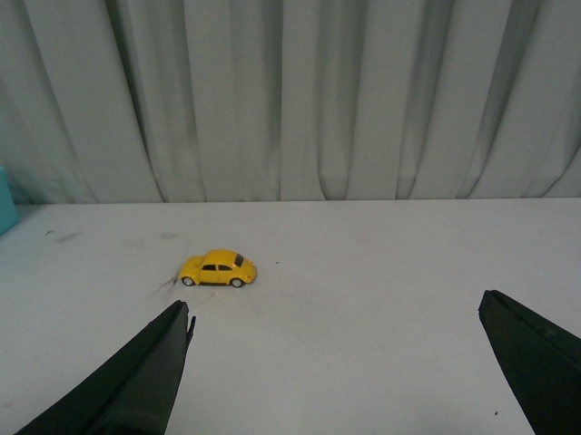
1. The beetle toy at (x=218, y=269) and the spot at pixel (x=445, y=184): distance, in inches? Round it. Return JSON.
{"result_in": 17}
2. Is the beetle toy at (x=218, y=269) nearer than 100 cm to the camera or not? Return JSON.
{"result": true}
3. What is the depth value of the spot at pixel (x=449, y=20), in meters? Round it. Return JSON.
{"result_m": 0.50}
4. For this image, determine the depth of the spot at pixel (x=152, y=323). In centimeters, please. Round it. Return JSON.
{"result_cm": 9}
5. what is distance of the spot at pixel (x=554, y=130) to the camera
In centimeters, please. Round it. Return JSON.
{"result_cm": 58}
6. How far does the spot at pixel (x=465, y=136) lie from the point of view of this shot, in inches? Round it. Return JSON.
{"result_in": 23}
